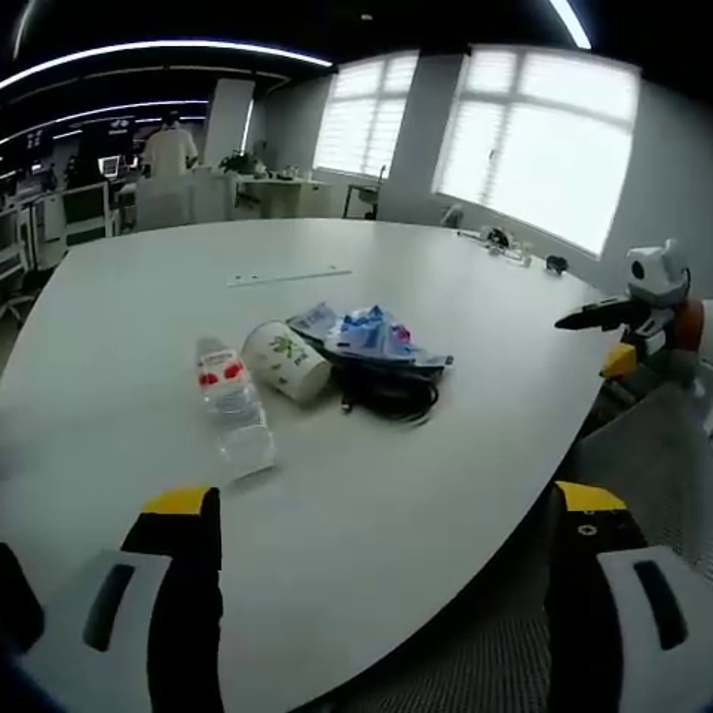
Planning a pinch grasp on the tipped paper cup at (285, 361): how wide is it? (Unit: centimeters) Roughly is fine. 7 centimeters, roughly.
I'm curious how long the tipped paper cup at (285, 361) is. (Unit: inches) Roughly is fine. around 4 inches
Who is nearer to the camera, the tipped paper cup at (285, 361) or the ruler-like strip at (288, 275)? It's the tipped paper cup.
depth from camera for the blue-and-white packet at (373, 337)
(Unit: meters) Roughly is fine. About 0.34 meters.
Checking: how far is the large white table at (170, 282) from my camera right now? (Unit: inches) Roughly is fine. Somewhere near 19 inches.
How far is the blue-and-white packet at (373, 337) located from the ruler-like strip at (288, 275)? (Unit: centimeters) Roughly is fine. Close to 37 centimeters.
